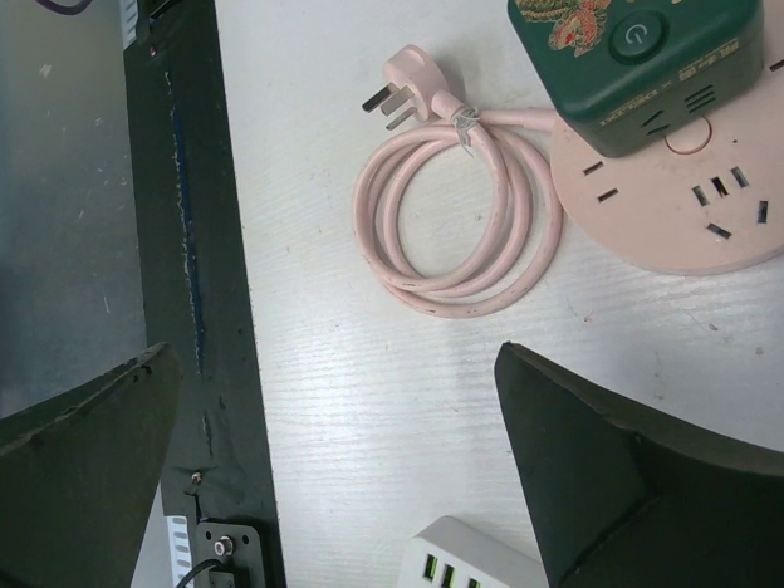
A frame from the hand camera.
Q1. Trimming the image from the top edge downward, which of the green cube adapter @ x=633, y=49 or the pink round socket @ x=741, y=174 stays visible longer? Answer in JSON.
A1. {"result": "the pink round socket"}

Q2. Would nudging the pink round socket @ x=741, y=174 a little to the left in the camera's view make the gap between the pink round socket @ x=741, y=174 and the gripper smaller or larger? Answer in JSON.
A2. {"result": "smaller"}

